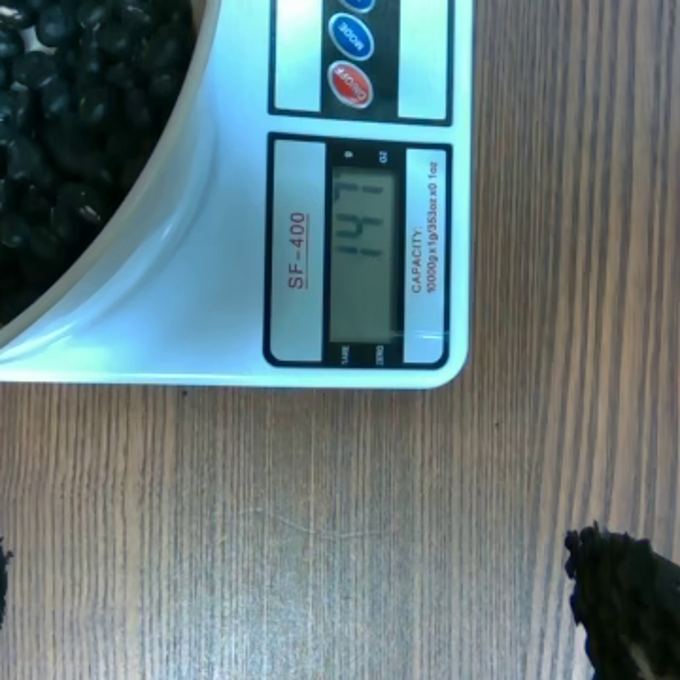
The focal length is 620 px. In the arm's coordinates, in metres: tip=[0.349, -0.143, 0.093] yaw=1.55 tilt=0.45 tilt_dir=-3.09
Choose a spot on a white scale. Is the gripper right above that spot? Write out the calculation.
White scale: pixel (305, 293)
Spot straight below the gripper: (312, 444)
Error right in the picture: about -0.002 m
Error up in the picture: about 0.047 m
Picture right, in the arm's axes = (cos(yaw), sin(yaw)) = (cos(1.55), sin(1.55)) = (0.021, 1.000)
Picture up, in the arm's axes = (-sin(yaw), cos(yaw)) = (-1.000, 0.021)
Move = error right * picture right + error up * picture up = -0.002 * (0.021, 1.000) + 0.047 * (-1.000, 0.021) = (-0.047, -0.001) m
New position = tip + move = (0.349, -0.143) + (-0.047, -0.001) = (0.302, -0.144) m
Distance to move = sqrt((-0.047)^2 + (-0.001)^2) = 0.047 m
Lined up (within 0.02 m)? 0.047 >= 0.02, so no
